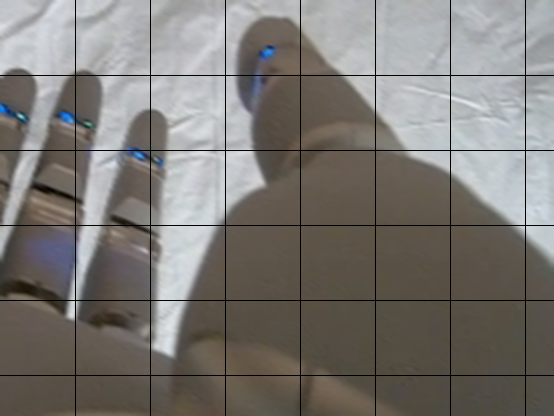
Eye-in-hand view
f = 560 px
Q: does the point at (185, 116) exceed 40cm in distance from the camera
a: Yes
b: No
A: a
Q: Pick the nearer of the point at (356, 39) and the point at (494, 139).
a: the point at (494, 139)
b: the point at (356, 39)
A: b
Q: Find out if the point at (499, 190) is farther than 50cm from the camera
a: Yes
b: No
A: a
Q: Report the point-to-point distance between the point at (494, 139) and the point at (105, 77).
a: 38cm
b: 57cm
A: b
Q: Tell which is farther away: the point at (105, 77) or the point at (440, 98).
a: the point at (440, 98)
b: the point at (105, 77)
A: a
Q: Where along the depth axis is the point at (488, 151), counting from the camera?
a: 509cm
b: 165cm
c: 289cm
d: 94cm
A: d
